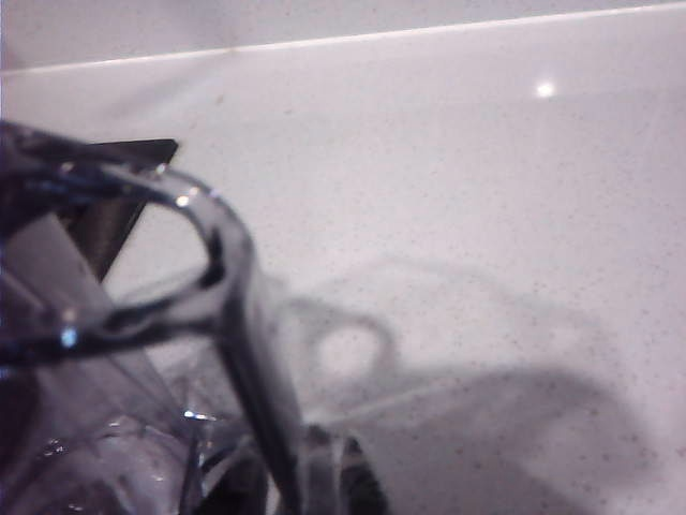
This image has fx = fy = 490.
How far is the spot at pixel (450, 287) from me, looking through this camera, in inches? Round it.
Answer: 6 in
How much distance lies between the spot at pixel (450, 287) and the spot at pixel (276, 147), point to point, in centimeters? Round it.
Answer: 12 cm
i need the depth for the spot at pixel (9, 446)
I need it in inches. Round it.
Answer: 5 in
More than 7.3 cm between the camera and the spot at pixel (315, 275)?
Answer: yes
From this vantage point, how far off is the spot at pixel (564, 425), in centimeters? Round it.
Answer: 13 cm
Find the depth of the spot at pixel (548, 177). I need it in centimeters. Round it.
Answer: 20 cm
